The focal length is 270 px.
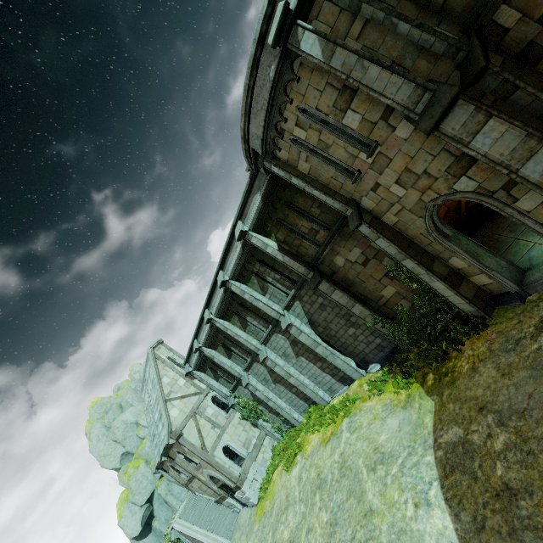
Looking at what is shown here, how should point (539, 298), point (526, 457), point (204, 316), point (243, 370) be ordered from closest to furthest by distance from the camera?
point (526, 457)
point (539, 298)
point (204, 316)
point (243, 370)

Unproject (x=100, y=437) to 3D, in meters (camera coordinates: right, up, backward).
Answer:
(-20.78, -20.16, -33.00)

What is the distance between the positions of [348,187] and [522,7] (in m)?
5.10

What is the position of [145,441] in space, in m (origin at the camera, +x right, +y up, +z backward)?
(-14.49, -19.56, -31.22)

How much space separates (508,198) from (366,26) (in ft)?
17.9

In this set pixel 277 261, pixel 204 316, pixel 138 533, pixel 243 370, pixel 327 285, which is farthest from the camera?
pixel 138 533

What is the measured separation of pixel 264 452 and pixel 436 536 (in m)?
17.2

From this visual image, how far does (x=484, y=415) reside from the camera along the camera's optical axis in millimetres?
7102

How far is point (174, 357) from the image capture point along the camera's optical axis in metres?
23.7

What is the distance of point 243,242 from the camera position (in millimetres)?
14211

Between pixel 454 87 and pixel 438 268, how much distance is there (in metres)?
5.42

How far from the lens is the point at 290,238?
1341 centimetres

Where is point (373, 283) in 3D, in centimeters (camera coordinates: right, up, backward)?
(470, -57, -1248)

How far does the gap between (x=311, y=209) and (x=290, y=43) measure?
628cm

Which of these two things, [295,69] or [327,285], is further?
[327,285]

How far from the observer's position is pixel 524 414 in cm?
619

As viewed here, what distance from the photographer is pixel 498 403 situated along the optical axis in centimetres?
693

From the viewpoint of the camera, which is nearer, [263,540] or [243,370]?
[263,540]

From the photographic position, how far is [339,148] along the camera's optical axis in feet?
27.0

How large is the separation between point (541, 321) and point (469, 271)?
224 cm

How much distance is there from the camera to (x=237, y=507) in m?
20.8

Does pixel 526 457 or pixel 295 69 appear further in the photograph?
pixel 295 69

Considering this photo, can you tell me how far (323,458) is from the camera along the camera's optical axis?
1289 centimetres
